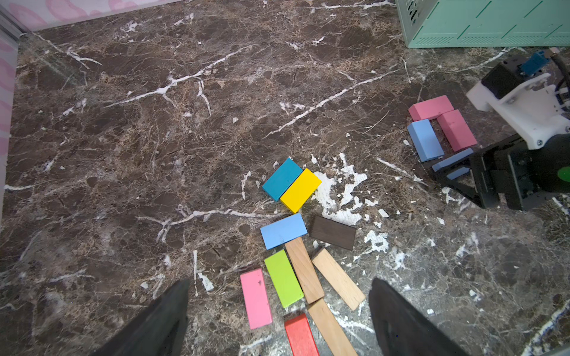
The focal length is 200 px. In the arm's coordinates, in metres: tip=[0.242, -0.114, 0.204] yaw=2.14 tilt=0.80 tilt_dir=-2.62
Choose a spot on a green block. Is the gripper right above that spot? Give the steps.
Green block: pixel (280, 268)
Where the gripper would land: (273, 264)
Gap right in the picture ≈ 0.008 m
Gap up in the picture ≈ -0.005 m
Picture right, in the arm's axes = (cos(yaw), sin(yaw)) = (cos(2.14), sin(2.14)) = (-0.539, 0.842)
Picture up, in the arm's axes = (-sin(yaw), cos(yaw)) = (-0.842, -0.539)
Move = gap right × picture right + gap up × picture up = 0.008 × (-0.539, 0.842) + (-0.005) × (-0.842, -0.539) = (0.000, 0.009) m
Target = tip + move = (0.242, -0.114) + (0.000, 0.009) = (0.242, -0.105) m
Distance to move = √(0.000² + 0.009²) = 0.009 m
Lined up (within 0.02 m)? 0.009 < 0.02, so yes
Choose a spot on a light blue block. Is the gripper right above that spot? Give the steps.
Light blue block: pixel (289, 227)
Where the gripper would land: (273, 264)
Gap right in the picture ≈ 0.023 m
Gap up in the picture ≈ 0.043 m
Picture right, in the arm's axes = (cos(yaw), sin(yaw)) = (cos(2.14), sin(2.14)) = (-0.539, 0.842)
Picture up, in the arm's axes = (-sin(yaw), cos(yaw)) = (-0.842, -0.539)
Move = gap right × picture right + gap up × picture up = 0.023 × (-0.539, 0.842) + 0.043 × (-0.842, -0.539) = (-0.049, -0.004) m
Target = tip + move = (0.242, -0.114) + (-0.049, -0.004) = (0.193, -0.118) m
Distance to move = √((-0.049)² + (-0.004)²) = 0.049 m
Lined up (within 0.02 m)? 0.049 ≥ 0.02, so no
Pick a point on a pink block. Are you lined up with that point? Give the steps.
Pink block: pixel (258, 309)
Where the gripper would land: (273, 264)
Gap right in the picture ≈ -0.019 m
Gap up in the picture ≈ -0.050 m
Picture right, in the arm's axes = (cos(yaw), sin(yaw)) = (cos(2.14), sin(2.14)) = (-0.539, 0.842)
Picture up, in the arm's axes = (-sin(yaw), cos(yaw)) = (-0.842, -0.539)
Move = gap right × picture right + gap up × picture up = -0.019 × (-0.539, 0.842) + (-0.050) × (-0.842, -0.539) = (0.052, 0.011) m
Target = tip + move = (0.242, -0.114) + (0.052, 0.011) = (0.294, -0.103) m
Distance to move = √(0.052² + 0.011²) = 0.053 m
Lined up (within 0.02 m)? 0.053 ≥ 0.02, so no
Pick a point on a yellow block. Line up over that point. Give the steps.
Yellow block: pixel (305, 184)
Where the gripper would land: (273, 264)
Gap right in the picture ≈ 0.047 m
Gap up in the picture ≈ 0.102 m
Picture right, in the arm's axes = (cos(yaw), sin(yaw)) = (cos(2.14), sin(2.14)) = (-0.539, 0.842)
Picture up, in the arm's axes = (-sin(yaw), cos(yaw)) = (-0.842, -0.539)
Move = gap right × picture right + gap up × picture up = 0.047 × (-0.539, 0.842) + 0.102 × (-0.842, -0.539) = (-0.111, -0.015) m
Target = tip + move = (0.242, -0.114) + (-0.111, -0.015) = (0.131, -0.129) m
Distance to move = √((-0.111)² + (-0.015)²) = 0.112 m
Lined up before moving (within 0.02 m)? 0.112 ≥ 0.02, so no
